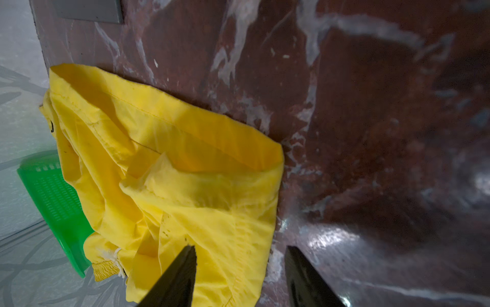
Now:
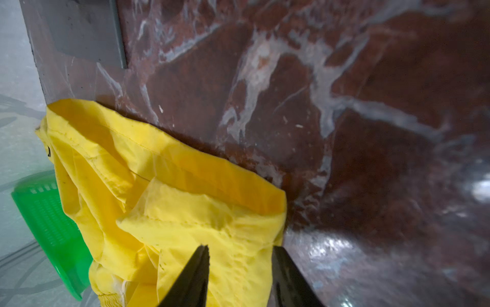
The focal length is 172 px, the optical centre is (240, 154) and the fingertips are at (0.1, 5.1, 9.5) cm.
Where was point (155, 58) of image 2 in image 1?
[149, 7]
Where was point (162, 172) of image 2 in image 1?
[162, 137]
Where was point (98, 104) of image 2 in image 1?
[99, 69]
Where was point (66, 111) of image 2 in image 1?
[68, 73]
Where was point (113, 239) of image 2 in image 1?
[113, 206]
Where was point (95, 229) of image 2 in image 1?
[95, 198]
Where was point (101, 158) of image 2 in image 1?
[103, 123]
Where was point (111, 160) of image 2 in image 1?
[113, 126]
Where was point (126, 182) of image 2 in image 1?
[127, 150]
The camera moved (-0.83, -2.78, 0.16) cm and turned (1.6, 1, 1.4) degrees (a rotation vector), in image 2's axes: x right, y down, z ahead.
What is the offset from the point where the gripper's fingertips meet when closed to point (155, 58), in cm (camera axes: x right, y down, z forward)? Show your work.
Match in image 1: (149, 7)
Lens distortion: small
With the camera's turn undone = (149, 7) rotated by (-1.6, -1, -1.4) degrees = (144, 16)
Disparity in y = 16 - 58 = -42 px
Pixels from centre = 16 - 154 = -138 px
Depth = (focal length × move down - pixels from centre × move ahead) / disparity = (172 × (-2.78) - (-138) × 0.16) / (-42) = (-478.16 - (-22.08)) / (-42) = -456.08 / (-42) = 10.9 cm
Right of the camera ≈ -5.4 cm
Down from the camera ≈ -5.7 cm
From the fingertips = (right, down, depth) - fingertips = (-5.4, -5.7, 10.9) - (0.1, 5.1, 9.5) = (-5.5, -10.8, 1.4) cm
Would closing now pinch that exact spot? no
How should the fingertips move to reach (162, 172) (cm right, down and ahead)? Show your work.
Match in image 1: (162, 137)
Lens distortion: small, but non-square pixels can throw off triangulation
Depth ≈ 14.6 cm
Right of the camera = (x - centre x) × depth / focal length = (162 - 240) × 14.6 / 172 = -6.6 cm
Down from the camera = (y - centre y) × depth / focal length = (172 - 154) × 14.6 / 172 = 1.5 cm
From the fingertips = (right, down, depth) - fingertips = (-6.6, 1.5, 14.6) - (0.1, 5.1, 9.5) = (-6.7, -3.6, 5.1) cm
Would closing now pinch that exact spot? no
